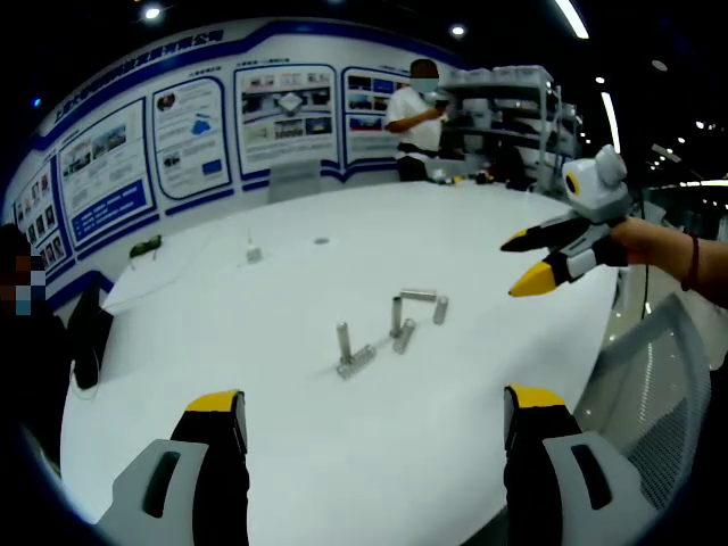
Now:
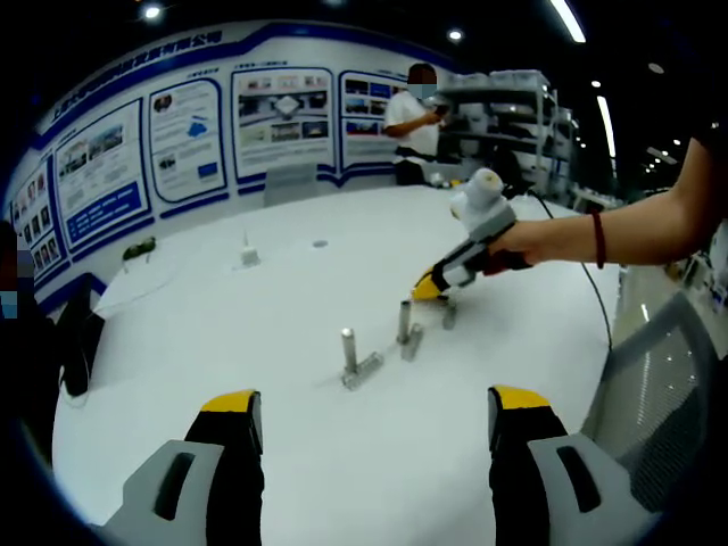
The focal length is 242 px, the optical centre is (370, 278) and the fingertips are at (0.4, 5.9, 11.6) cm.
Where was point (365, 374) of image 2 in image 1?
[359, 365]
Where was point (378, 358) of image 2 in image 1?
[371, 351]
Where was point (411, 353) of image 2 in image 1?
[402, 346]
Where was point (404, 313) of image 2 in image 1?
[396, 308]
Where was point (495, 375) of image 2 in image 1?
[483, 369]
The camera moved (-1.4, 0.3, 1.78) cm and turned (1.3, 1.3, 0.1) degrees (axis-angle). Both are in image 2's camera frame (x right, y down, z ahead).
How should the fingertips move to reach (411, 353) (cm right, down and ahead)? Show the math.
In image 1: (402, 346)
Lens distortion: small
With the camera's turn undone = (402, 346) rotated by (-1.3, -1.3, -0.1) degrees = (397, 352)
Disparity in x = 397 − 411 = -14 px
Pixels from centre = 397 − 370 = 27 px
Depth = (focal length × move right − pixels from centre × move ahead) ÷ disparity = (242 × (-1.4) − 27 × 1.78) ÷ (-14) = (-338.8 − 48.06) ÷ (-14) = -386.86 ÷ (-14) = 27.6 cm
Right of the camera ≈ 4.9 cm
Down from the camera ≈ 8.9 cm
Offset = (right, down, depth) − fingertips = (4.9, 8.9, 27.6) − (0.4, 5.9, 11.6) = (4.5, 3.0, 16.0) cm
Would closing now pinch that exact spot? no
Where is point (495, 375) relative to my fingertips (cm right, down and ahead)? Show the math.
In image 1: (483, 369)
Lens distortion: too large to triangulate
Depth by eye ≈ 23.3 cm
Right of the camera ≈ 14.3 cm
Down from the camera ≈ 11.1 cm
Offset = (right, down, depth) − fingertips = (14.3, 11.1, 23.3) − (0.4, 5.9, 11.6) = (13.9, 5.2, 11.7) cm
Would closing now pinch that exact spot? no
